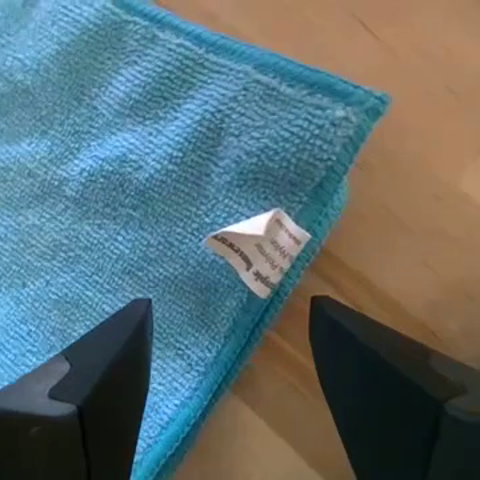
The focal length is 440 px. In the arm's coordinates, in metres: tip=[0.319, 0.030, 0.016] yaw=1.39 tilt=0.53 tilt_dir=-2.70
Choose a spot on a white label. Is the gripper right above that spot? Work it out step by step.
White label: at (260, 250)
Where the gripper would land: (252, 307)
Offset right in the image ≈ 0.004 m
Offset up in the image ≈ 0.017 m
Image right, in the arm's axes = (cos(yaw), sin(yaw)) = (cos(1.39), sin(1.39)) = (0.180, 0.984)
Image up, in the arm's axes = (-sin(yaw), cos(yaw)) = (-0.984, 0.180)
Move = offset right × image right + offset up × image up = 0.004 × (0.180, 0.984) + 0.017 × (-0.984, 0.180) = (-0.016, 0.007) m
New position = tip + move = (0.319, 0.030) + (-0.016, 0.007) = (0.303, 0.037) m
Length of the move = √((-0.016)² + 0.007²) = 0.017 m
Lined up (within 0.02 m)? 0.017 < 0.02, so yes
